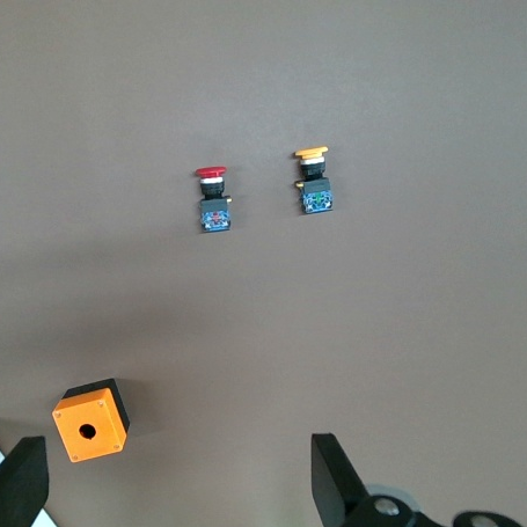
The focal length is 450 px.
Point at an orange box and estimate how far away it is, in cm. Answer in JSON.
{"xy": [92, 419], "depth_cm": 57.3}
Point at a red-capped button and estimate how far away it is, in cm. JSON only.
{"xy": [214, 170], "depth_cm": 53.6}
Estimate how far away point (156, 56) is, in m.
0.532
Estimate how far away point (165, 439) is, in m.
0.648
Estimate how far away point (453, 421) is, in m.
0.637
